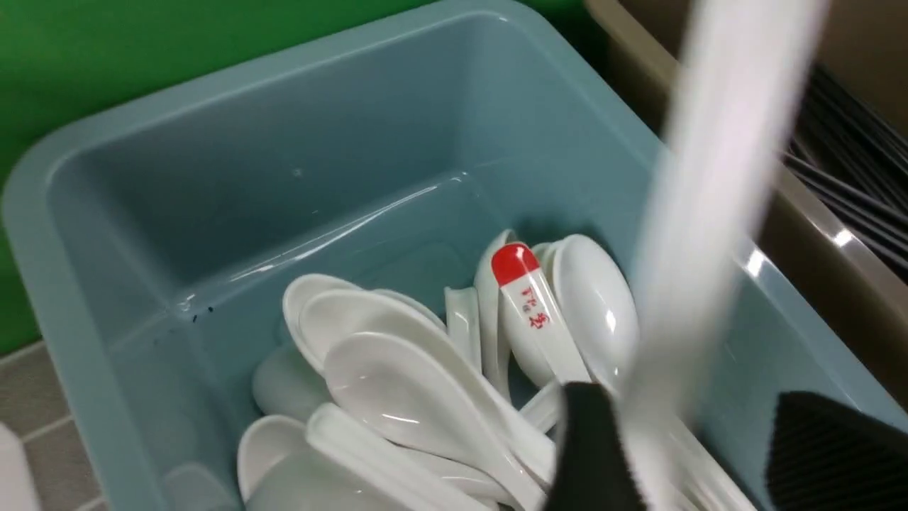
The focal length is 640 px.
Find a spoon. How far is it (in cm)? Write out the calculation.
Location: (392, 385)
Edges: (420, 449), (462, 388)
Size in the image = sqrt((462 - 420)**2 + (449 - 388)**2) = 74 px
Actual size ~ 2.7 cm
Depth = focal length * actual size / size in the image = 640 * 2.7 / 74 = 23.4 cm
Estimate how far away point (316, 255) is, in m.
0.321
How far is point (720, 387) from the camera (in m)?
0.262
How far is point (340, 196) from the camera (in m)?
0.322
